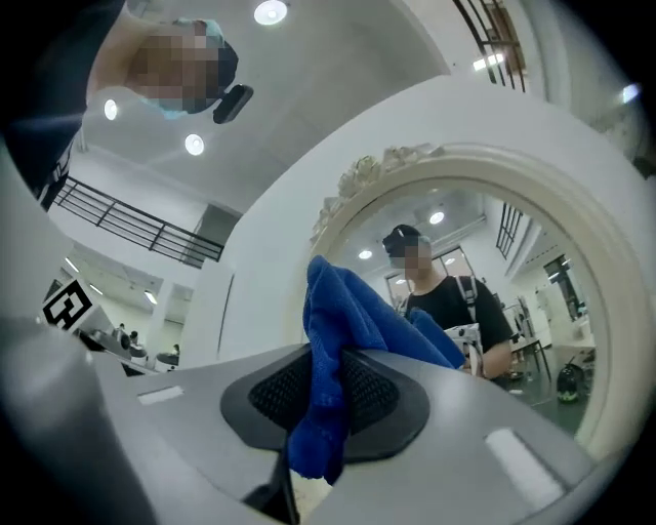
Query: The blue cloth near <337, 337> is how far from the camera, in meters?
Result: About 0.098 meters.
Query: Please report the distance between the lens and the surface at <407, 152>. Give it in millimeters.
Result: It's about 213 millimeters away.
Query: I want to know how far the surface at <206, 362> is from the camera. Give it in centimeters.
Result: Estimated at 74.2 centimeters.
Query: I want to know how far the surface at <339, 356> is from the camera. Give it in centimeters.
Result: 9.5 centimeters.
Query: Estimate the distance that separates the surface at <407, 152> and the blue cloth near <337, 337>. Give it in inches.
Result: Roughly 11.7 inches in a straight line.
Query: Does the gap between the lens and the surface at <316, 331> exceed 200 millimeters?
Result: no
